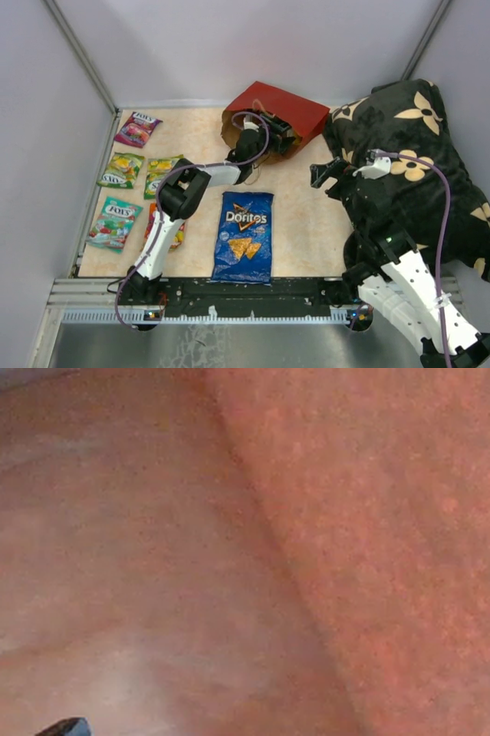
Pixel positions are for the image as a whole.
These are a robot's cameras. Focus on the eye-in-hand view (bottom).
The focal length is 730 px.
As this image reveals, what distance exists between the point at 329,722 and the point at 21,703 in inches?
3.32

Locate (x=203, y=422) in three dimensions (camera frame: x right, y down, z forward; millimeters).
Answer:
(-14, -45, 265)

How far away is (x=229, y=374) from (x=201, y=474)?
0.034 metres

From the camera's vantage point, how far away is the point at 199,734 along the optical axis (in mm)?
193

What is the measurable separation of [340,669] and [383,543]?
5.7cm

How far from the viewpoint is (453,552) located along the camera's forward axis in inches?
5.21

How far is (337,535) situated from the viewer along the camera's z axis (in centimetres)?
18.3

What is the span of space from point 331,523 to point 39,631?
91mm

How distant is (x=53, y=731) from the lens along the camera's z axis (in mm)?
137

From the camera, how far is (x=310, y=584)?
0.210 meters

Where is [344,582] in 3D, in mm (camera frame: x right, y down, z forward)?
(26, 8, 186)

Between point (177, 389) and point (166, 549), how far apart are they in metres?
0.073

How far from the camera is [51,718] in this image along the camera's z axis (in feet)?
0.641

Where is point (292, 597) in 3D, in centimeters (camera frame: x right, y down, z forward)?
(1.5, 1.4, 22.2)

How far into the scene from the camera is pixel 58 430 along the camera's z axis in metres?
0.262

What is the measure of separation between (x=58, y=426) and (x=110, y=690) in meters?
0.106

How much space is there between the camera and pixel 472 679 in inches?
5.33

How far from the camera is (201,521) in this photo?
23.9 cm
